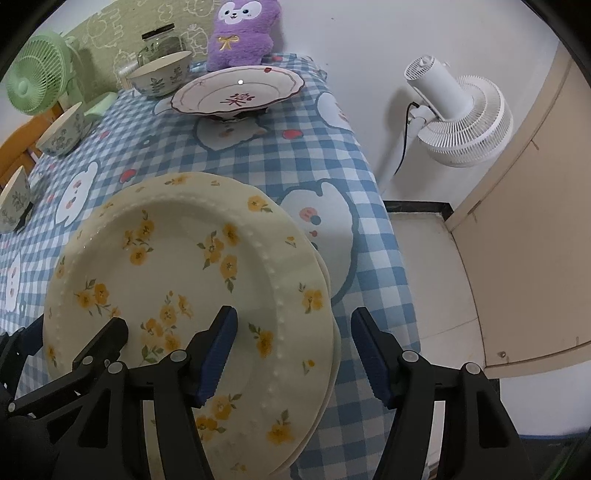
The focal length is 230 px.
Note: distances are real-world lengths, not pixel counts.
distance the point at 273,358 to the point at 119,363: 7 cm
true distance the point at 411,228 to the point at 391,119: 64 cm
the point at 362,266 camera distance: 16 cm
